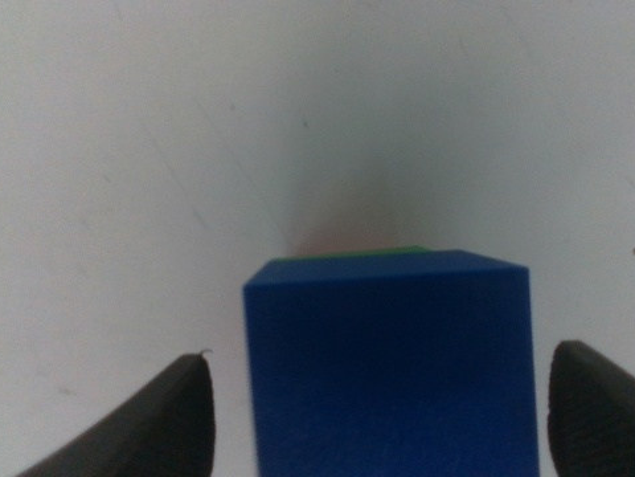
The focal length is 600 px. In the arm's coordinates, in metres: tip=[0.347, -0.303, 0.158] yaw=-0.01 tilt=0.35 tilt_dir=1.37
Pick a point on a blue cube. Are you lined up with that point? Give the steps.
Blue cube: at (389, 365)
Where the gripper would land: (380, 365)
Error right in the picture ≈ 0.002 m
Error up in the picture ≈ -0.001 m
Picture right, in the arm's axes = (cos(yaw), sin(yaw)) = (cos(-0.01), sin(-0.01)) = (1.000, -0.010)
Picture up, in the arm's axes = (-sin(yaw), cos(yaw)) = (0.010, 1.000)
Move = error right × picture right + error up × picture up = 0.002 × (1.000, -0.010) + (-0.001) × (0.010, 1.000) = (0.002, -0.001) m
New position = tip + move = (0.347, -0.303) + (0.002, -0.001) = (0.349, -0.304) m
Length of the move = √(0.002² + (-0.001)²) = 0.002 m
Lined up (within 0.02 m)? 0.002 < 0.02, so yes
